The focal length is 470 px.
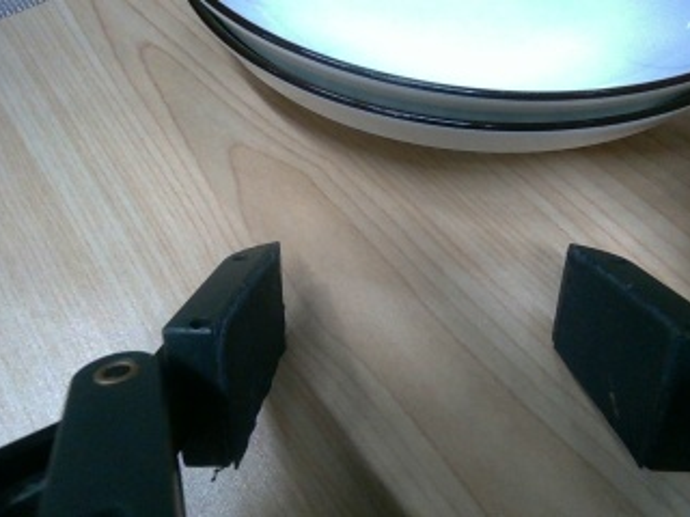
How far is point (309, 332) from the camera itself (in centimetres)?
10.7

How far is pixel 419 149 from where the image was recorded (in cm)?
13.1

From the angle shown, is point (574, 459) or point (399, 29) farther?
point (399, 29)

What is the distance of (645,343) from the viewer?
62 millimetres

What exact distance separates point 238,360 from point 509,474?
0.190ft

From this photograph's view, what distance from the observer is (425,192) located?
124mm

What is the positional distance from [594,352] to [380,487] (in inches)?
1.87

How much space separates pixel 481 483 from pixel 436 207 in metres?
0.066

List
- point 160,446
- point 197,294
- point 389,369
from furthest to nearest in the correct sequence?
point 389,369
point 197,294
point 160,446

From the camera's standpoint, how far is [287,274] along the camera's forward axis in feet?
0.375

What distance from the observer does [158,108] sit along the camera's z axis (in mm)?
145

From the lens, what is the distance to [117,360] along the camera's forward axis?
6.8cm

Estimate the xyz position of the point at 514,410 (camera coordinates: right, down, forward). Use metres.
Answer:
(0.035, 0.032, 0.095)

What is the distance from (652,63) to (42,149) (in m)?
0.170

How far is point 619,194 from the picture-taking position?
0.120 m

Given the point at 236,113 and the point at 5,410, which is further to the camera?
the point at 236,113

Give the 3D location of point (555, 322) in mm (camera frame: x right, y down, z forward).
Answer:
(47, 14, 101)

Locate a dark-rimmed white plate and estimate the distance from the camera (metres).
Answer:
(501, 52), 0.132 metres
